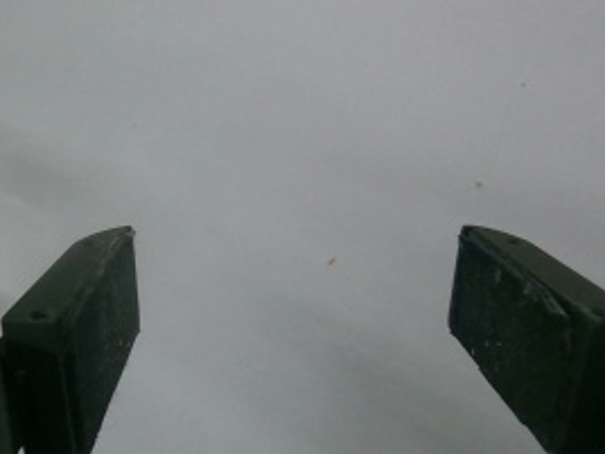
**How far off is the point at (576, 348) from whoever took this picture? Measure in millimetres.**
71

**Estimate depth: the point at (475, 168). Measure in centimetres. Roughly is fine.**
18

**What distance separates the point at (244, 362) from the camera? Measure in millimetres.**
150

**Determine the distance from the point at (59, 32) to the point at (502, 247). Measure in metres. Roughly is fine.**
0.30

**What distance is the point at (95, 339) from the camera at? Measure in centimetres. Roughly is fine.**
7

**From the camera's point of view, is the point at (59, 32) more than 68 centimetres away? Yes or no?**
no

